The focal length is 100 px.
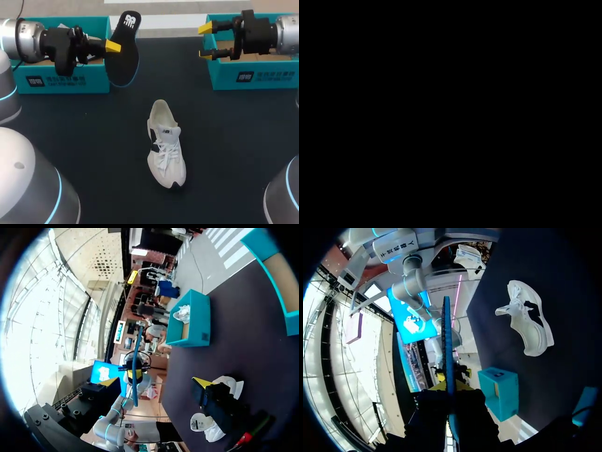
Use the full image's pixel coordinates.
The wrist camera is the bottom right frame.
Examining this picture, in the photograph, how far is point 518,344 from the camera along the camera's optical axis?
1.343 feet

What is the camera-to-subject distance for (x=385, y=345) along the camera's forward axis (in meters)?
5.002

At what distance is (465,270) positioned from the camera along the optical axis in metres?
1.649

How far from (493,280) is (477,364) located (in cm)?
393.0

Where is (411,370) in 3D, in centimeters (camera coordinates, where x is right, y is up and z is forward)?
(-267.0, -190.5, 612.9)

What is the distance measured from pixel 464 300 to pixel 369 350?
511.0 cm

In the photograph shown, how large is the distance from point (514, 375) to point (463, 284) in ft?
11.002

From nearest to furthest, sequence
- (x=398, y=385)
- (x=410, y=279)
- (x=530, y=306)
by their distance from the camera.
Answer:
(x=530, y=306) < (x=410, y=279) < (x=398, y=385)

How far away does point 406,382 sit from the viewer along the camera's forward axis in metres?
5.794

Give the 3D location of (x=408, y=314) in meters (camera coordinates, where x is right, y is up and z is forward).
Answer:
(-0.706, 0.456, 1.462)

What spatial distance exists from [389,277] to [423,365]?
579.7 cm

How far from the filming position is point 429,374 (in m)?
6.631

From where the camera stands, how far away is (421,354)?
22.053 ft

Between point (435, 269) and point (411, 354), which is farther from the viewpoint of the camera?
point (411, 354)

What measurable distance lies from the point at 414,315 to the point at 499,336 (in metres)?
1.350

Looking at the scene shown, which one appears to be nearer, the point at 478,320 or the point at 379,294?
the point at 478,320

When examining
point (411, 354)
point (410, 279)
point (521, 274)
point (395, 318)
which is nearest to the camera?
point (521, 274)

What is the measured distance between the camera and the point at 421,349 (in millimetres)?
6776

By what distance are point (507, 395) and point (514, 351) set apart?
244mm

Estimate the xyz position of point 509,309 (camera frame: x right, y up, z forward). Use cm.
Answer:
(15.9, 9.1, 22.9)

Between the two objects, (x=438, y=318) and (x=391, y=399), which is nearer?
(x=438, y=318)

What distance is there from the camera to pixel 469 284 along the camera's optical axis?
2.533m

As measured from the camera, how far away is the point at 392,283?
86.08 inches
